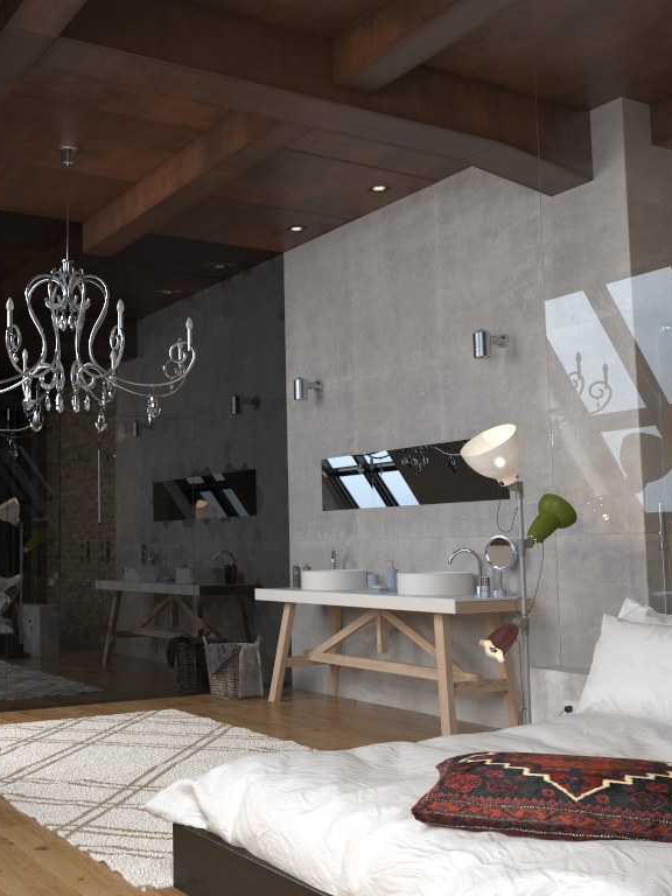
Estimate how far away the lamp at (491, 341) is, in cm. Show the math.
Edges: (472, 343), (507, 343)
Real span ≈ 20.3 cm
Span in pixels = 507 - 472 = 35 px
Focal length ≈ 1030 px
Distance = focal length · real span / span in pixels = 1030 · 20.3 / 35 = 597.4 cm
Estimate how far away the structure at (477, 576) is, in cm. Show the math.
Edges: (448, 557), (482, 596)
Real span ≈ 30.1 cm
Span in pixels = √((482 - 448)² + (596 - 557)²) = 52 px
Distance = focal length · real span / span in pixels = 1030 · 30.1 / 52 = 596.2 cm
